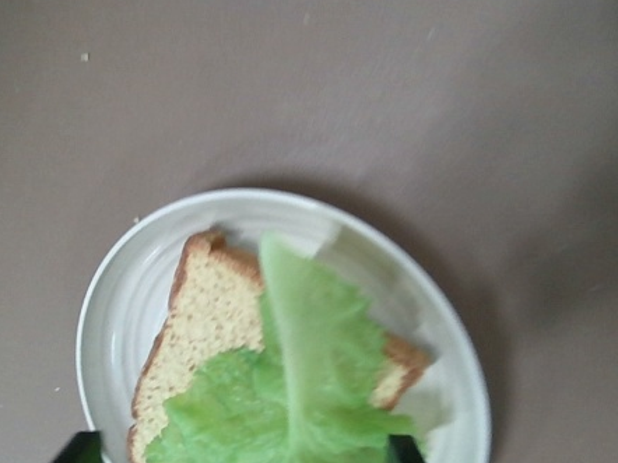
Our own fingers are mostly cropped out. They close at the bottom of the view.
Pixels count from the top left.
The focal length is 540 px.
how far forward along the approach axis is the lettuce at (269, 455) relative to the finger tips
Answer: 5.8 cm
Shift needed to aim at the lettuce, excluding any forward motion?
Answer: Right 0.4 cm, then down 3.1 cm
